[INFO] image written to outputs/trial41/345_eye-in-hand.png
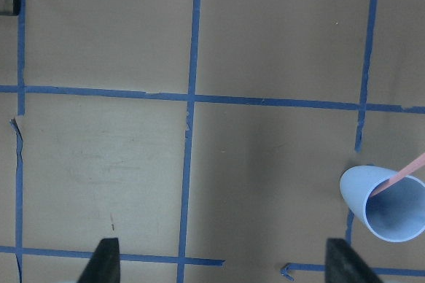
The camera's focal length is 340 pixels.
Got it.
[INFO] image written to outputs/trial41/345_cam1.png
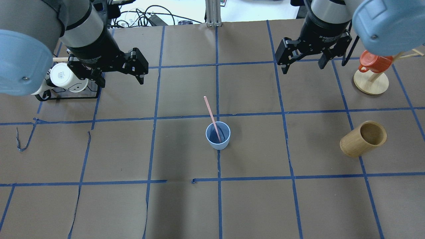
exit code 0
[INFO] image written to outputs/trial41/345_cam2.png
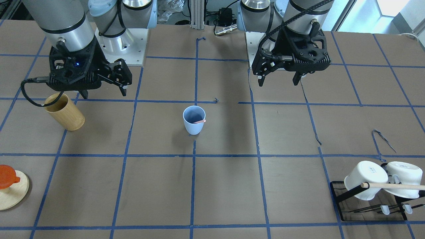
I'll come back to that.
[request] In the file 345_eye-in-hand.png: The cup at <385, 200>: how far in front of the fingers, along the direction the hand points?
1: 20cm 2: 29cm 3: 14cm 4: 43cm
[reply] 2
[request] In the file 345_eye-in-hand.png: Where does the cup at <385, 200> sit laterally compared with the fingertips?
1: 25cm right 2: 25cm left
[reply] 1
